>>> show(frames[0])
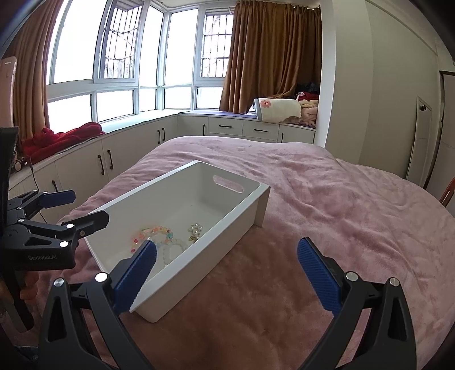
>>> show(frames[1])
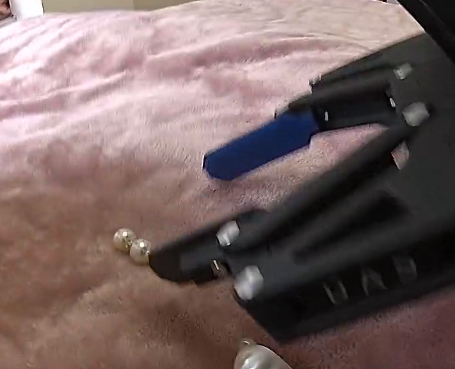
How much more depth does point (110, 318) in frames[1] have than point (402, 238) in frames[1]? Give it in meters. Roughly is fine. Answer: 0.08 m
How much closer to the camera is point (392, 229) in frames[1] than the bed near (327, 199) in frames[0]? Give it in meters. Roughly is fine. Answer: 0.33 m
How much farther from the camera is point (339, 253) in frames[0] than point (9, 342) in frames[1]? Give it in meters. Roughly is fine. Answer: 0.14 m
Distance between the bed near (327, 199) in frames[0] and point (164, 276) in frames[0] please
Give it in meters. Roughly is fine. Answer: 0.41 m
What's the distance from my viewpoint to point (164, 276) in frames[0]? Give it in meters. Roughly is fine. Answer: 0.15 m
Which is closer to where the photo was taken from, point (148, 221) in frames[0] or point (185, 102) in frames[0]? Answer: point (148, 221) in frames[0]
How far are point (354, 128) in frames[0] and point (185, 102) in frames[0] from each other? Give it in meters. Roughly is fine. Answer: 2.15 m
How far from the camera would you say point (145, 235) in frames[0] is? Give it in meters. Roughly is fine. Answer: 0.30 m
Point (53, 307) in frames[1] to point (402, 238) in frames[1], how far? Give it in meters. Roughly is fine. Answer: 0.14 m
